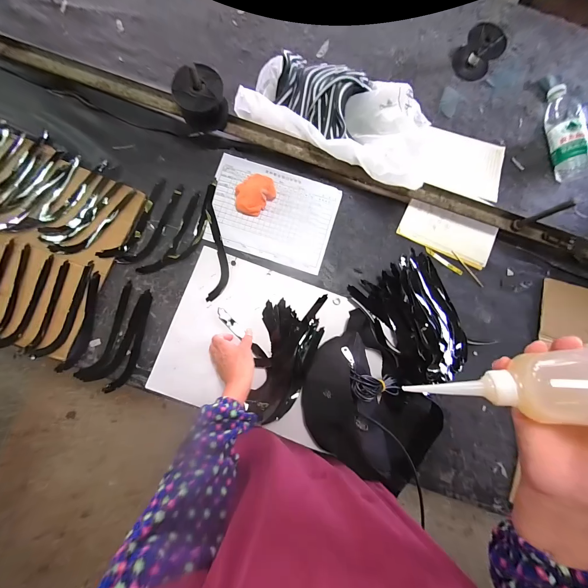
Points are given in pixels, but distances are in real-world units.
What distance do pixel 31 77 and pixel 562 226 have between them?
132.6 cm

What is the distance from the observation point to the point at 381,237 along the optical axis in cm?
62.3

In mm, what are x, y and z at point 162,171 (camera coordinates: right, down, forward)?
(-305, -283, 621)

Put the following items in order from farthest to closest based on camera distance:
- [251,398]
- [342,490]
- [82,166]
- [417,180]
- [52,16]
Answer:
[52,16], [82,166], [251,398], [417,180], [342,490]

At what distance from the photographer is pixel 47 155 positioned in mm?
604

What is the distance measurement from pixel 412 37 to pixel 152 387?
1067 mm

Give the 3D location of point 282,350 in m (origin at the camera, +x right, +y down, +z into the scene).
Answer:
(-0.023, 0.115, 0.552)

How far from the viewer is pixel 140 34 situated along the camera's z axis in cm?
66.9

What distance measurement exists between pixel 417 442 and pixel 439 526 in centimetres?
111.2

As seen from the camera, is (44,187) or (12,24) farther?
(12,24)

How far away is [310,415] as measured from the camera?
0.531 m

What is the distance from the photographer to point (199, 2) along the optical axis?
2.245ft

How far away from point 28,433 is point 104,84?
1.634 m

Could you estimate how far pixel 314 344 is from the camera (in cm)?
54.7

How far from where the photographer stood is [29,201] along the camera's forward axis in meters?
0.589

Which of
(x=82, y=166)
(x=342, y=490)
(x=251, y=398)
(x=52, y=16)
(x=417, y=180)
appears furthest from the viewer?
(x=52, y=16)

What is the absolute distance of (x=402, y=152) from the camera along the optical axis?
1.782 feet

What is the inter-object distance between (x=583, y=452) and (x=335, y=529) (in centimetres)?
22.3

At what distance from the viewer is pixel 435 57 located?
69.5 centimetres

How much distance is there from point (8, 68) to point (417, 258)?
1040 millimetres

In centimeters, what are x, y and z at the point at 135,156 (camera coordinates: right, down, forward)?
(-36.8, -32.0, 62.2)

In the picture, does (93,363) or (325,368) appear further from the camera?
(93,363)
